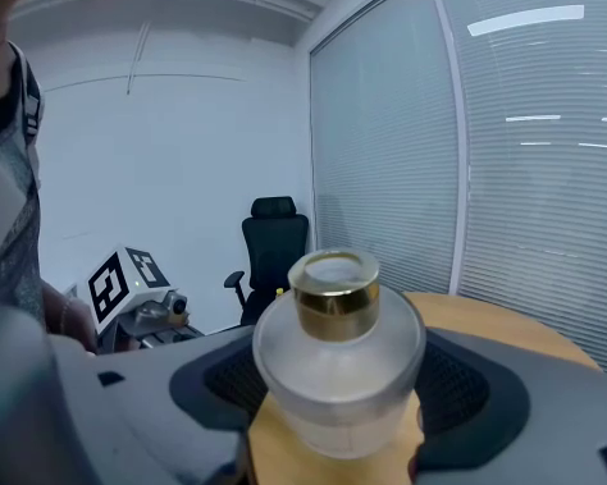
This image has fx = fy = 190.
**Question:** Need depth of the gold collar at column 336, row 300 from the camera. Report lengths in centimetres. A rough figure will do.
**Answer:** 6 centimetres

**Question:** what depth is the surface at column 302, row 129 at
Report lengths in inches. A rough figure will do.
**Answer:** 57 inches

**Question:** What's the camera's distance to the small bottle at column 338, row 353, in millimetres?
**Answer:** 64 millimetres

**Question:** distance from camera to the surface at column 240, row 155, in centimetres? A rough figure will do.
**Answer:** 145 centimetres

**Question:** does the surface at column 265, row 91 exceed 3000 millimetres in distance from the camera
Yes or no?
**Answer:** no

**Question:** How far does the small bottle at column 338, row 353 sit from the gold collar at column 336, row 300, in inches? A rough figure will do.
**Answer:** 1 inch

